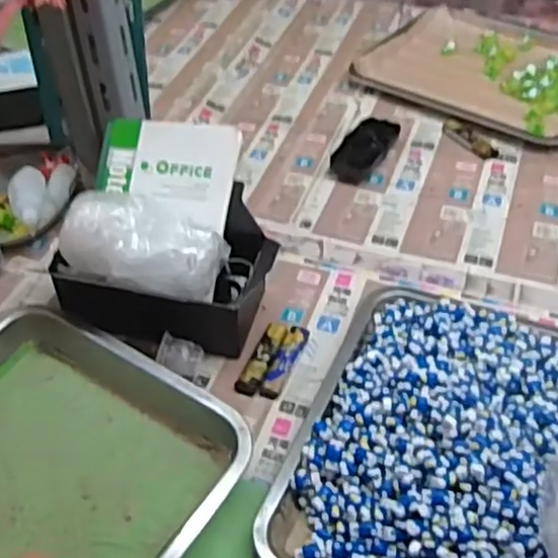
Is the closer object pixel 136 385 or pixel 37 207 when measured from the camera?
pixel 136 385

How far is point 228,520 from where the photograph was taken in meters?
0.53

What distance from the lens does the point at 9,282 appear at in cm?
72.8

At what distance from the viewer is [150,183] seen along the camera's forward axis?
0.70 metres

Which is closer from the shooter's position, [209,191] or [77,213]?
[77,213]

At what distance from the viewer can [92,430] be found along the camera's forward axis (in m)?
0.59

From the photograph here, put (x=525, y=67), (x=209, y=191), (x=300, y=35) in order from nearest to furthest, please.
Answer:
(x=209, y=191), (x=525, y=67), (x=300, y=35)

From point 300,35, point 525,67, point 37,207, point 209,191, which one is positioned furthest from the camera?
point 300,35

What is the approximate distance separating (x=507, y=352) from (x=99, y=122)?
45.9 centimetres

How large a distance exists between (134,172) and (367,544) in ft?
1.36

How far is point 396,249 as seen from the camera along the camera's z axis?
0.76m

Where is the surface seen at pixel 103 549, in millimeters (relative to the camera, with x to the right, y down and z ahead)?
(-135, 208, 520)

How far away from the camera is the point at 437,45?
1.07 meters

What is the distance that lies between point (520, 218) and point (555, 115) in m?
0.20

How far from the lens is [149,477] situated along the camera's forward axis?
0.56 meters

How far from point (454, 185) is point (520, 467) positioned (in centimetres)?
40.4

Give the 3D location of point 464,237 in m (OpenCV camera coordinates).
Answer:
(0.194, -0.043, 0.771)

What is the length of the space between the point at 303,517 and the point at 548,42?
814 mm

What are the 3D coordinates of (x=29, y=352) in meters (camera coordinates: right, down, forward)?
(-0.234, 0.069, 0.634)

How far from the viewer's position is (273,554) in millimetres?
497

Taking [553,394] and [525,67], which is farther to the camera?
[525,67]

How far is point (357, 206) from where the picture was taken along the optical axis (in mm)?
822

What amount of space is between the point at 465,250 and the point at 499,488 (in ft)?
1.00
